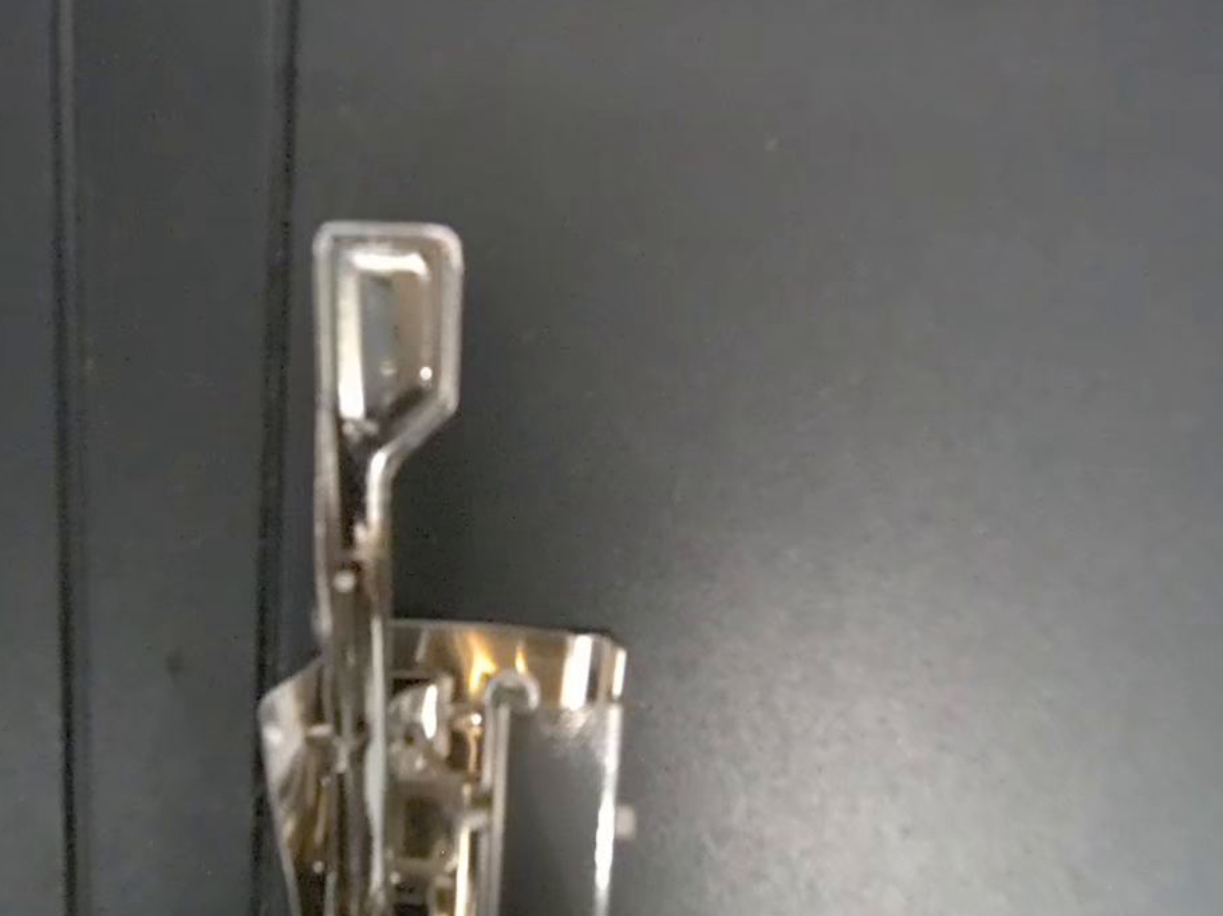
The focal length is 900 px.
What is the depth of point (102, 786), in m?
0.093
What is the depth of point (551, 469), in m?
0.086
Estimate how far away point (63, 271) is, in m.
0.083
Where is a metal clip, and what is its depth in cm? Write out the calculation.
Location: (448, 843)
Opposite edges: (266, 772), (614, 783)
Span in pixels = √((614 - 266)² + (783 - 772)²) = 348 px
Real span ≈ 3.4 cm
Depth = focal length × real span / span in pixels = 900 × 3.4 / 348 = 8.8 cm
